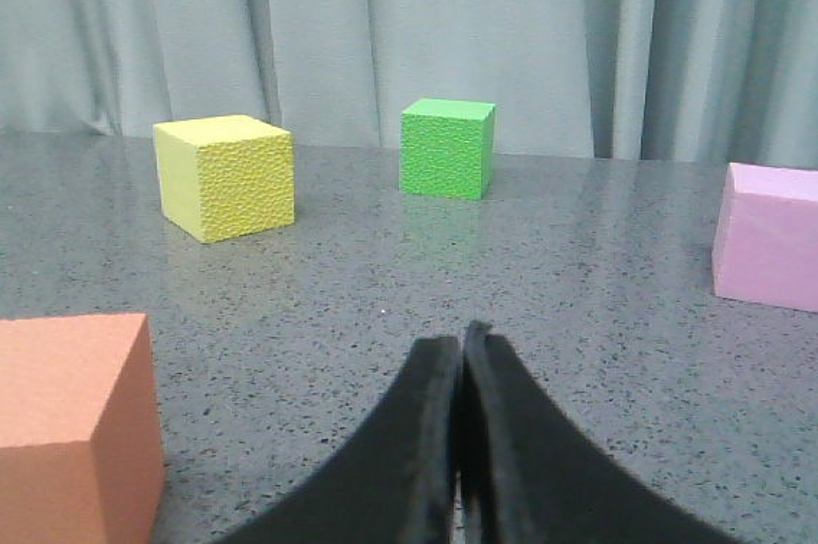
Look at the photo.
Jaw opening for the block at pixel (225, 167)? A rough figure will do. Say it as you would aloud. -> three inches
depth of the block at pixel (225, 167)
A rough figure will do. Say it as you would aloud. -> sixteen inches
